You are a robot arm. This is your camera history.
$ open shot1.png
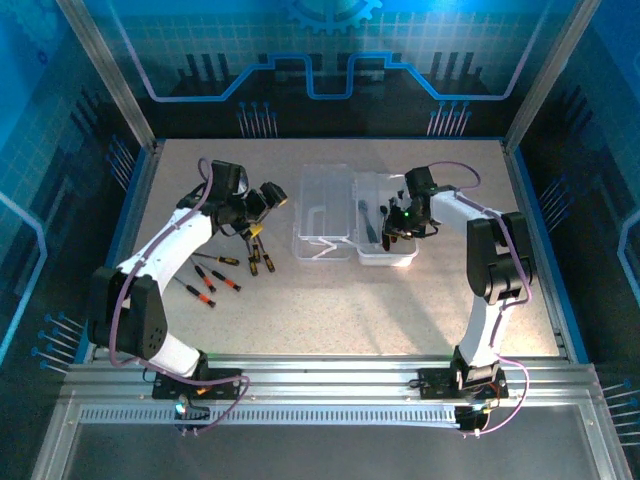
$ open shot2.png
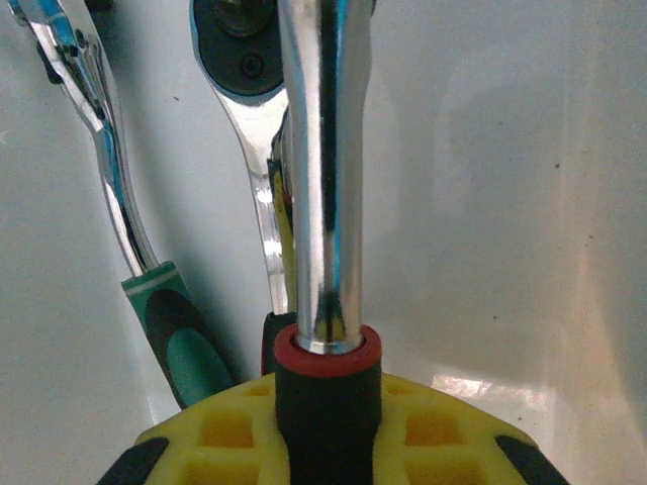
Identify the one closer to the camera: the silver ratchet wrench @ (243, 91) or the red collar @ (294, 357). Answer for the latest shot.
the red collar
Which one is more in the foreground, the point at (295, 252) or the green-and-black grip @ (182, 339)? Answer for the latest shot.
the point at (295, 252)
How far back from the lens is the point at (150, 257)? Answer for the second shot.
11.4 cm
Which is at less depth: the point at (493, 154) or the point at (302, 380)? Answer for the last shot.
the point at (302, 380)
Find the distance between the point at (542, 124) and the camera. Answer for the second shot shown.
8.2 cm
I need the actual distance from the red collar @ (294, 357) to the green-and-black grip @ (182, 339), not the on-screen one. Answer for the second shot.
5.9 cm
